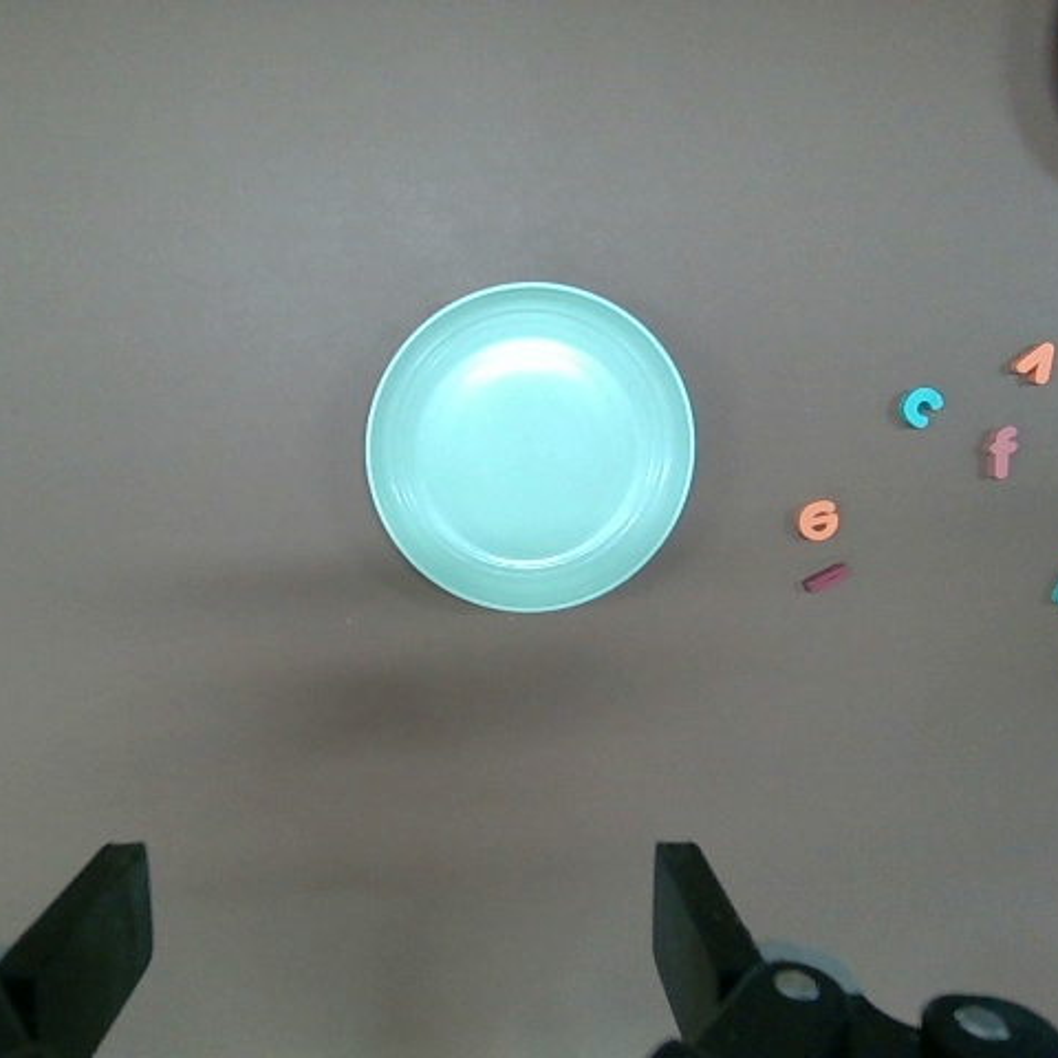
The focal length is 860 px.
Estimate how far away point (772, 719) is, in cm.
57.6
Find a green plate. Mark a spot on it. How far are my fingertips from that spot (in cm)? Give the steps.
Where the fingertips would meet: at (405, 861), depth ≈ 16.4 cm
Green plate: at (532, 439), depth ≈ 53.2 cm
Forward = object depth - fingertip depth = 53.2 - 16.4 = 36.8 cm
Right of the fingertips ≈ 5.6 cm
Down from the fingertips ≈ -12.4 cm
Total distance = sqrt(forward^2 + right^2 + down^2) = sqrt(36.8^2 + 5.6^2 + (-12.4)^2) = 39.2 cm
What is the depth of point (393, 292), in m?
0.519
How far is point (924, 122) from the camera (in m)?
0.511
